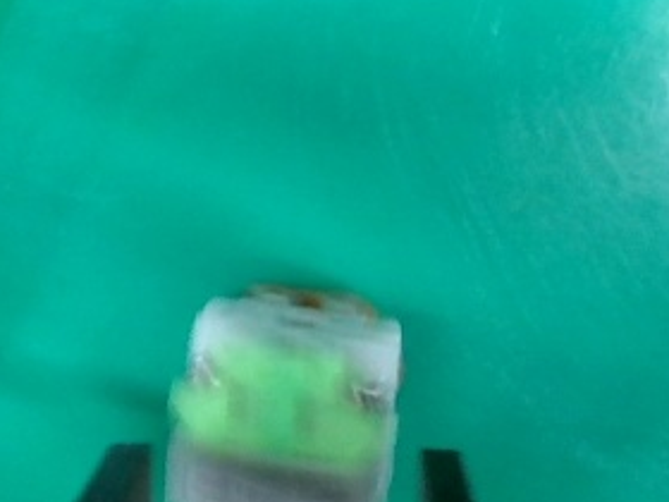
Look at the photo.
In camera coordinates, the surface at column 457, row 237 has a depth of 18.9 cm.
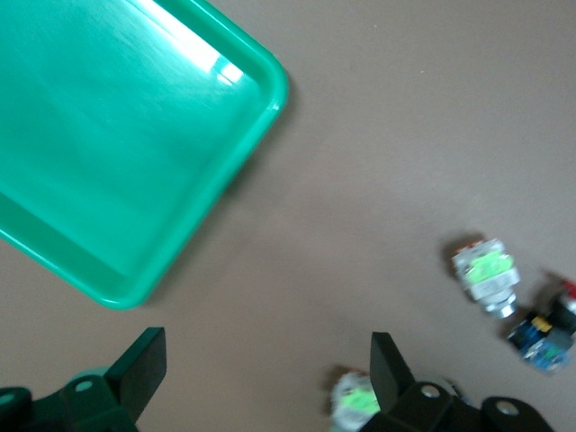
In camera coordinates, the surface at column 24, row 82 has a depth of 28.1 cm.
